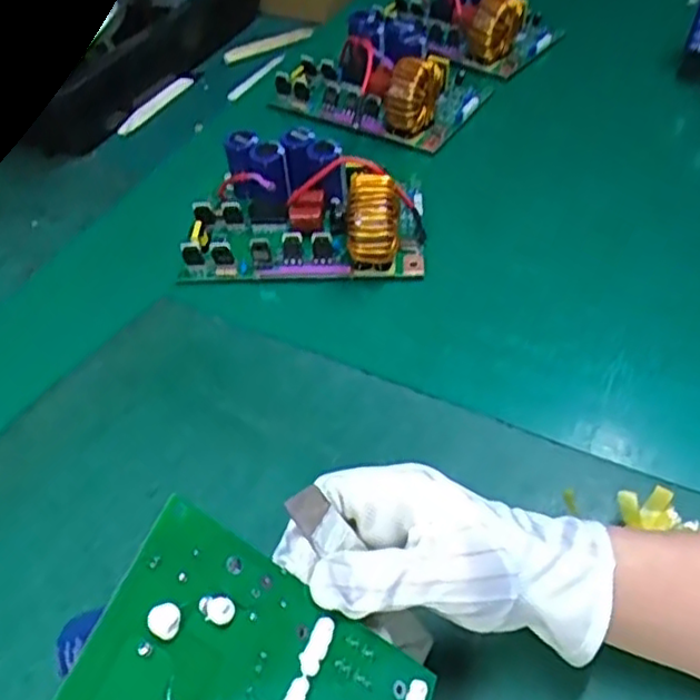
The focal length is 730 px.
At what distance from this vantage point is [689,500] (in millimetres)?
425

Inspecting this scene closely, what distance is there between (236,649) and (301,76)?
596mm

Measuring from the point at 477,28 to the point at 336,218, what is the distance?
0.296 metres

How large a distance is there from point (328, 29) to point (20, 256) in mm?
446

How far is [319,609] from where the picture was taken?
0.923 feet

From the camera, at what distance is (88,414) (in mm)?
490

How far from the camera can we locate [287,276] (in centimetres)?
56.8

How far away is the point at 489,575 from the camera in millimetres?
294

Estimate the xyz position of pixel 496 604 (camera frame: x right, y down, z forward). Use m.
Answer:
(0.060, 0.104, 0.299)

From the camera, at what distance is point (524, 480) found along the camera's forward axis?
1.455 feet

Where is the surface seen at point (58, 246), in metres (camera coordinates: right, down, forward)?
(-0.243, -0.086, 0.612)

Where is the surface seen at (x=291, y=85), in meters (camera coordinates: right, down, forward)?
(-0.058, -0.262, 0.726)

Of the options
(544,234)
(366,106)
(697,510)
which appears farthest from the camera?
(544,234)

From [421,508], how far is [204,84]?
24.42 inches

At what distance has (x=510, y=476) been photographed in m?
0.445

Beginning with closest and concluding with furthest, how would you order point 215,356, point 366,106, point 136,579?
point 136,579 → point 215,356 → point 366,106

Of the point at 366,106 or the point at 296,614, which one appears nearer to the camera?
the point at 296,614

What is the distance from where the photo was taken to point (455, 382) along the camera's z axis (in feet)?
1.626

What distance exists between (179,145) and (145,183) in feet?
0.237

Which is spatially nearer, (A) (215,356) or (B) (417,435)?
(B) (417,435)

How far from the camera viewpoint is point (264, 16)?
876mm

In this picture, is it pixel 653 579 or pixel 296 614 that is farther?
pixel 653 579

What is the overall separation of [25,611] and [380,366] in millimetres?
264
